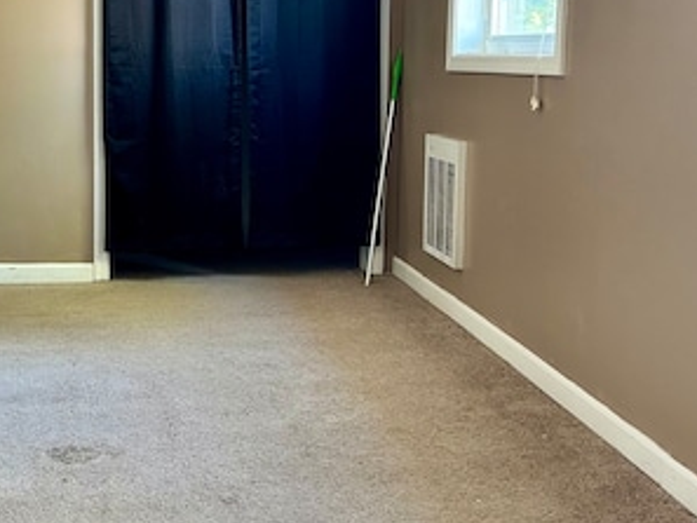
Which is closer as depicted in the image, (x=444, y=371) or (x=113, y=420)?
(x=113, y=420)

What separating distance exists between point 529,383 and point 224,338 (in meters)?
1.11

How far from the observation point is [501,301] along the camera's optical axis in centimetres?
336

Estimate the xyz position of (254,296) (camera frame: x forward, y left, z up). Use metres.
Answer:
(4.08, 0.42, -0.15)

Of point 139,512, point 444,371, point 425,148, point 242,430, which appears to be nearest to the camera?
point 139,512

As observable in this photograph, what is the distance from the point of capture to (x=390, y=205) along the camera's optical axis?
4.53m

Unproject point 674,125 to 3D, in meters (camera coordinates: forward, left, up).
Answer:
(2.28, -0.79, 0.33)

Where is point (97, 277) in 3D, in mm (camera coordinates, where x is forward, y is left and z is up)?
(4285, 1178, -74)

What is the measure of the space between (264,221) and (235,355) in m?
1.22

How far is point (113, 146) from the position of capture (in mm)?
4155

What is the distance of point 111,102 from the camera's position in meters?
4.11

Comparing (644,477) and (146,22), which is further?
(146,22)

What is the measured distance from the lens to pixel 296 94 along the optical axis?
14.1ft

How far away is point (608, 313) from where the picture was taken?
264 centimetres

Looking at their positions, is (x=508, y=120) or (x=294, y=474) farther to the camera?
(x=508, y=120)

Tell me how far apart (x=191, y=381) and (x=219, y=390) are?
13cm

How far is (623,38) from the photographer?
2.48 metres

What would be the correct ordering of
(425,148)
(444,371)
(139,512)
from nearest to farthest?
(139,512)
(444,371)
(425,148)

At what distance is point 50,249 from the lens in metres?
4.24

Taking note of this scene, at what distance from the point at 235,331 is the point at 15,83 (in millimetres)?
1601

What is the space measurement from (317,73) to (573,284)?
6.31 feet

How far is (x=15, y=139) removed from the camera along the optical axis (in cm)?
410

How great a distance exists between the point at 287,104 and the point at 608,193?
2.03 m
